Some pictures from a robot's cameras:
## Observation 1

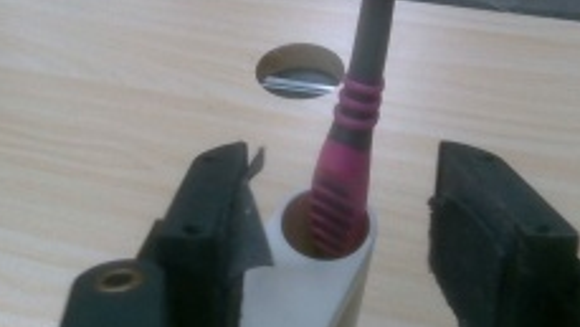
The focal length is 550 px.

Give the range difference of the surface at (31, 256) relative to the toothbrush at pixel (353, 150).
approximately 4.9 inches
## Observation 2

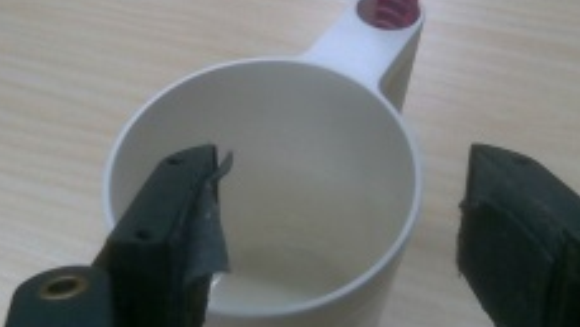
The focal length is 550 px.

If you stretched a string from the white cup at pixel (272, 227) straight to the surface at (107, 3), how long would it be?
approximately 7.8 inches
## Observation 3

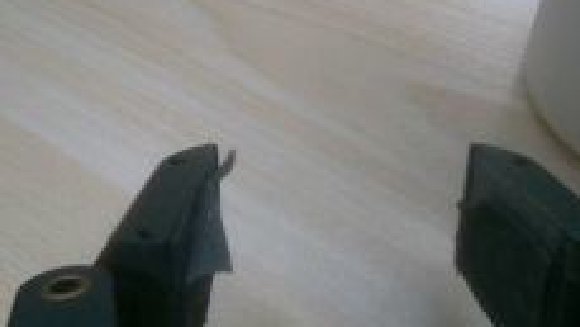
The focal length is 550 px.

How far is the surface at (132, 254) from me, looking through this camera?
approximately 2.7 inches
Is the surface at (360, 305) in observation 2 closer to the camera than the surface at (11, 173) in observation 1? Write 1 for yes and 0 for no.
1
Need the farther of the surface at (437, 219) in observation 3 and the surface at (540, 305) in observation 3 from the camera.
the surface at (437, 219) in observation 3
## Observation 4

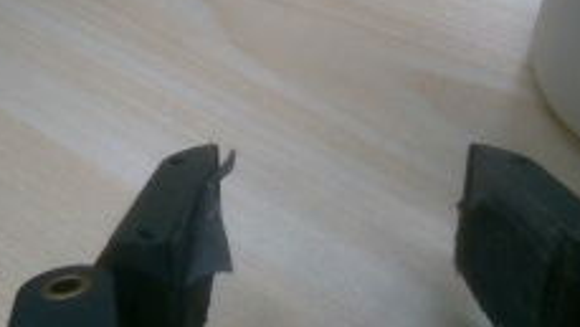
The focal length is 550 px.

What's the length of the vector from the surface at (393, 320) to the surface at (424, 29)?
approximately 3.4 inches
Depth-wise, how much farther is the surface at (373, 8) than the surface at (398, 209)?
approximately 1.4 inches
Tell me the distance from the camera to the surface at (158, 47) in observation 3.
approximately 6.9 inches
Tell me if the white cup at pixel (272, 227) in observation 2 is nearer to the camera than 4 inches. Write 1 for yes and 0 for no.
0
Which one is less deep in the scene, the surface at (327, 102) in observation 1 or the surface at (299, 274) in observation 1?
the surface at (299, 274) in observation 1
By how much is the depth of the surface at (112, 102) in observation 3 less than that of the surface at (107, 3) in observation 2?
6.6 inches
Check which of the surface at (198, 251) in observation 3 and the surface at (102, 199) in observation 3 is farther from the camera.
the surface at (102, 199) in observation 3
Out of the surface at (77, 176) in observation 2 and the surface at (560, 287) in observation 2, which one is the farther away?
the surface at (77, 176) in observation 2
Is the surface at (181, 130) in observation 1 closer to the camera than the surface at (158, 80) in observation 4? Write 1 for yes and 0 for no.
0
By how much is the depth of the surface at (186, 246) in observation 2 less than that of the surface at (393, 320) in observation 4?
1.7 inches
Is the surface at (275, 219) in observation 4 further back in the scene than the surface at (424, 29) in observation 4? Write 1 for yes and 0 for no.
0
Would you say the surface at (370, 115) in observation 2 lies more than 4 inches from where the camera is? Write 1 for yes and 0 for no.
1
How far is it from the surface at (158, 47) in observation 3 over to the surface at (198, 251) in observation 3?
approximately 4.3 inches
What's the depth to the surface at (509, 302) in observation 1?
approximately 2.9 inches
